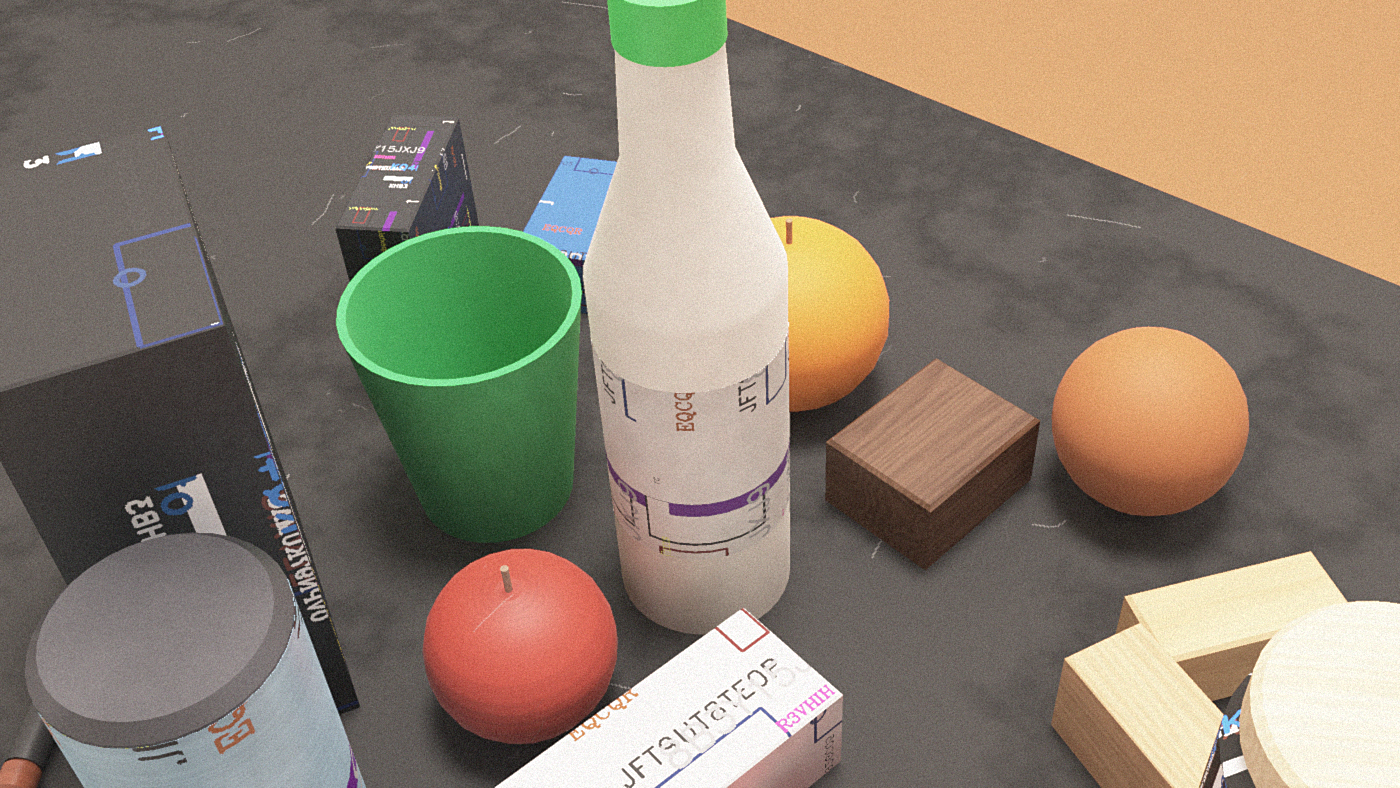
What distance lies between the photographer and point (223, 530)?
16.71 inches

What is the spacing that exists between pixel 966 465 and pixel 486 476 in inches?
6.52

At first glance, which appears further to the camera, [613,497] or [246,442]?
[613,497]

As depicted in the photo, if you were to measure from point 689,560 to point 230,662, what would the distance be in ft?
0.544

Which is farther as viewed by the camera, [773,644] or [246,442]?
[773,644]

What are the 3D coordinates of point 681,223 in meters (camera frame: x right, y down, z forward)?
(-0.005, -0.046, 0.405)

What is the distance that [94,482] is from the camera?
39.6cm

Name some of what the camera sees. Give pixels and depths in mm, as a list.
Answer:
- bottle (689, 332): 418 mm
- box (134, 376): 380 mm

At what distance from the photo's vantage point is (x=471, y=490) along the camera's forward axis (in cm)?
52.2

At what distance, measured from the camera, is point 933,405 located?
1.774ft

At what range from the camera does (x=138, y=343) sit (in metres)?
0.376

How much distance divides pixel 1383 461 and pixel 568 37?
45.9 cm

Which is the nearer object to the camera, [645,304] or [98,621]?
[98,621]

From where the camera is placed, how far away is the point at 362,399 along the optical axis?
0.606 meters

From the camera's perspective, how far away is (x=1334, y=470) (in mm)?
554

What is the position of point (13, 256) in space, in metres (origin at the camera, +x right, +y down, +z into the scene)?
(-0.185, -0.037, 0.405)

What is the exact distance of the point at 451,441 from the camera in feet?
1.639

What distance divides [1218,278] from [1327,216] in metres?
1.279
